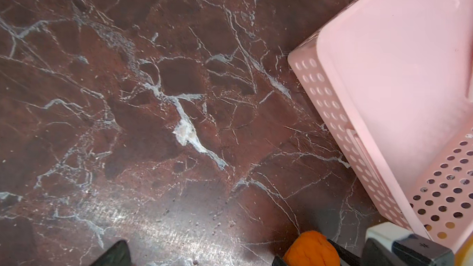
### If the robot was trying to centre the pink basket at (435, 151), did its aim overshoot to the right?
no

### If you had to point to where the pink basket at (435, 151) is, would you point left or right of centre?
right

